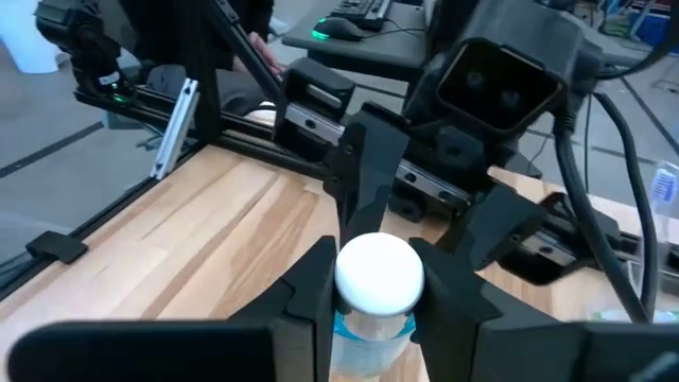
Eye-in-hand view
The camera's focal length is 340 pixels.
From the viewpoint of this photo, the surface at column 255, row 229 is 44 cm away.
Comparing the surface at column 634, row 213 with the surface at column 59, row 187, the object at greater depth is the surface at column 59, row 187.
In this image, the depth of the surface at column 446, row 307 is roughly 7 cm.
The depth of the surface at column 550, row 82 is 14 cm.
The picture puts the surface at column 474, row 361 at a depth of 6 cm.
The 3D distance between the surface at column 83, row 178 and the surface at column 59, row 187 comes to 10 cm.
